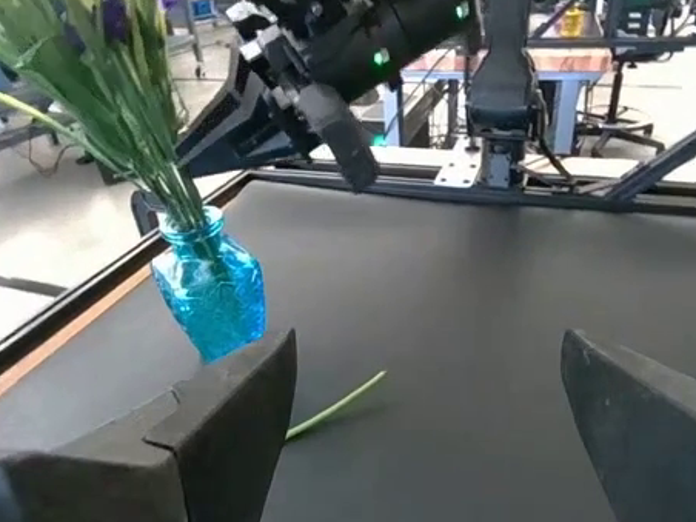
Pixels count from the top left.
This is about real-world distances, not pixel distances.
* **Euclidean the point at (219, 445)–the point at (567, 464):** 318 millimetres
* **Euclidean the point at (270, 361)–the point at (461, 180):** 619 millimetres
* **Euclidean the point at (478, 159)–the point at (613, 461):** 682 millimetres
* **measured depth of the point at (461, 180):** 670 millimetres
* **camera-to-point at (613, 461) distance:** 83 millimetres
